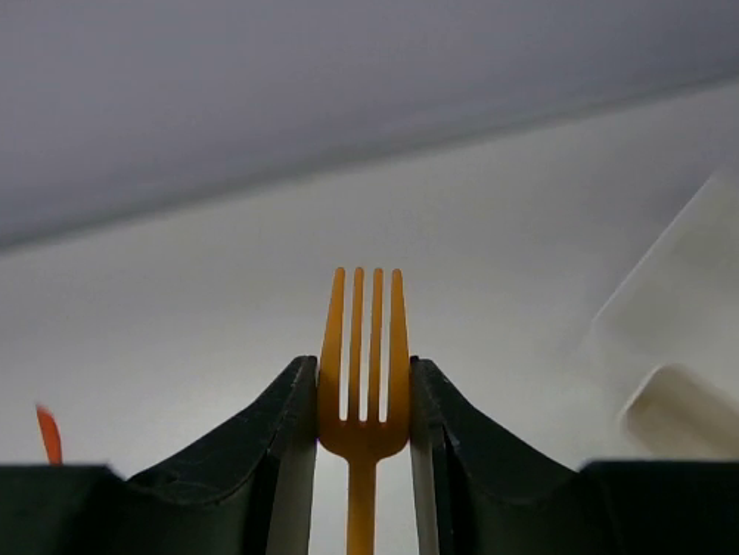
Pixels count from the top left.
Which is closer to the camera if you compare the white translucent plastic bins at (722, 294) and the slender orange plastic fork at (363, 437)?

The slender orange plastic fork

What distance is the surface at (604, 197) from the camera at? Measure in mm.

471 mm

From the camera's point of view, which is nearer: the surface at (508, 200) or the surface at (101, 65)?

The surface at (101, 65)

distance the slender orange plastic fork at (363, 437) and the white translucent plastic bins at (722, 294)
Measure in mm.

368 mm

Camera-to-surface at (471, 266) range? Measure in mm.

475 mm

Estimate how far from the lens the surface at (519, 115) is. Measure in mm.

518 mm

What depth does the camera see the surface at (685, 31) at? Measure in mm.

451 mm

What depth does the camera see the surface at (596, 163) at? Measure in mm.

484 mm

